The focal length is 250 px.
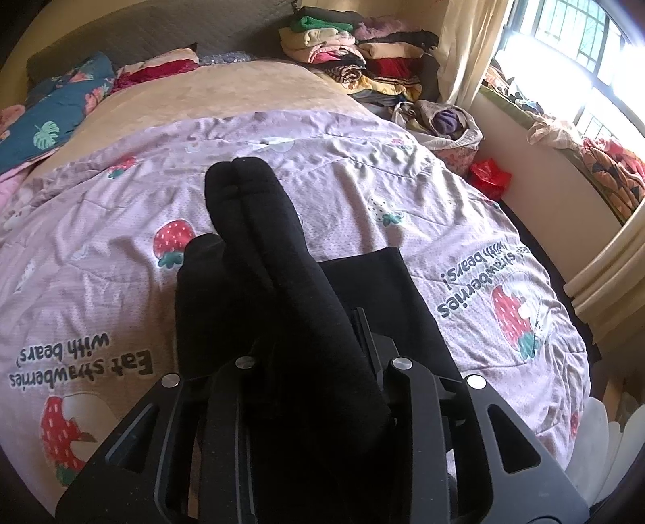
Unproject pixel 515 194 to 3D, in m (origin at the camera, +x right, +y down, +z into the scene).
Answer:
(1.219, -0.396, 1.175)

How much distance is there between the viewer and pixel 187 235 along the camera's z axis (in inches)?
10.50

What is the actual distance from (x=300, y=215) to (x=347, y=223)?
62 millimetres

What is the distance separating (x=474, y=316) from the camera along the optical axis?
255 millimetres

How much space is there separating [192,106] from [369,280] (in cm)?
71.2

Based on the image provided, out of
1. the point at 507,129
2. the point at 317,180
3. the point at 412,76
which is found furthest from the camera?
the point at 412,76

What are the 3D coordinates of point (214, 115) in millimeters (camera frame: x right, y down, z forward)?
(-277, -366, 523)

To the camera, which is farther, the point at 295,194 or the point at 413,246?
the point at 295,194

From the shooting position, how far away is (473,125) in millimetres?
1109

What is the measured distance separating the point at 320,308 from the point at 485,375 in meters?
0.242

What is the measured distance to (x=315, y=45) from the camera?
101.0 centimetres

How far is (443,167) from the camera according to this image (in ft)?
1.636

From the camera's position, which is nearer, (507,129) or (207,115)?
(207,115)

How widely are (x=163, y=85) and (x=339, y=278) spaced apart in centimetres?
119.5

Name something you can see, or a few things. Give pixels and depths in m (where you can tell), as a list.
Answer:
- red bag (490, 177): 1.177 m
- pink strawberry-print quilt (101, 250)

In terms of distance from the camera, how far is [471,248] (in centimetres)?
32.4

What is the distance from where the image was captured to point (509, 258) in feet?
1.067

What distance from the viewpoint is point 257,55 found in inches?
48.76
